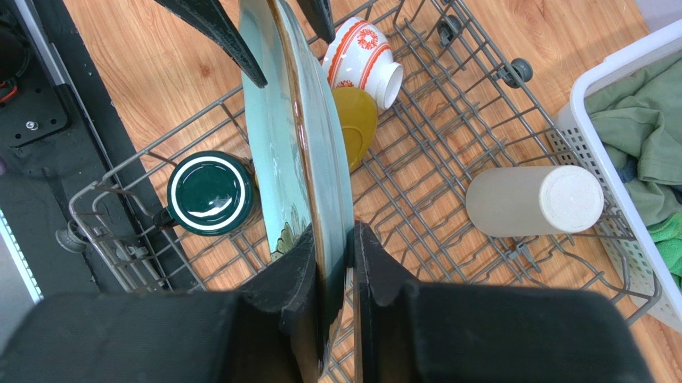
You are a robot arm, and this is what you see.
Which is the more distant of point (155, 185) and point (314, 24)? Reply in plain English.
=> My answer is point (155, 185).
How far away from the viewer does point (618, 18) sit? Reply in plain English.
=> The depth is 0.485 m.
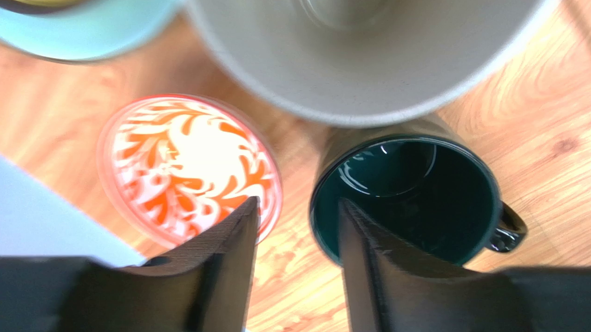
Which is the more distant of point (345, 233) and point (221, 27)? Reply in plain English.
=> My answer is point (345, 233).
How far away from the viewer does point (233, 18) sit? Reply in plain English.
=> The depth is 0.087 m.
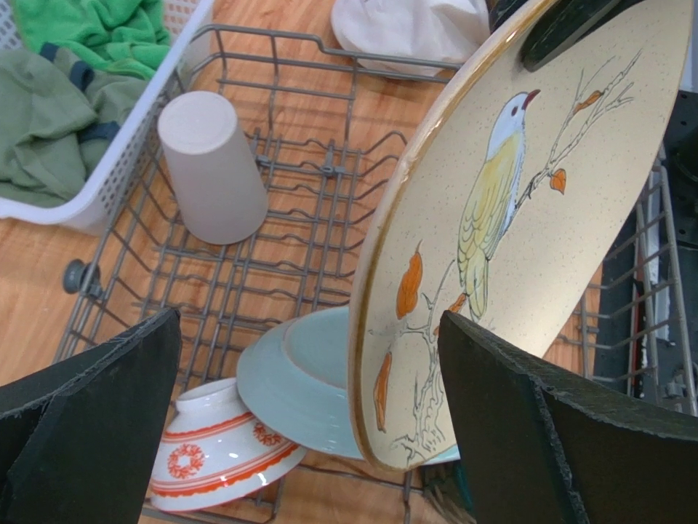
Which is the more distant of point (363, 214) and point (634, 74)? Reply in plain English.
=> My answer is point (363, 214).
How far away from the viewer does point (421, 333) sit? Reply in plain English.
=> The depth is 0.181 m.
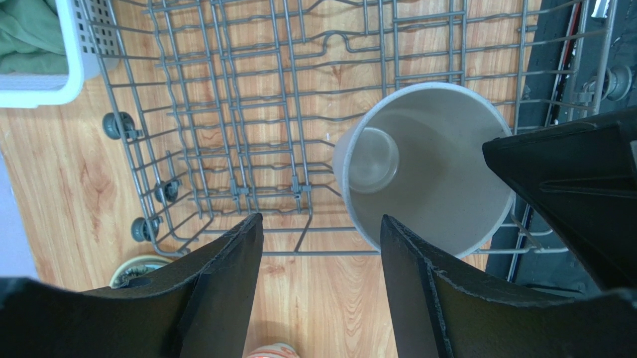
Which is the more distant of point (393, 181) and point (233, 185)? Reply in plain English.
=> My answer is point (233, 185).
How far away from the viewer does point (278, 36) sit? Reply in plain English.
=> The depth is 0.368 m.
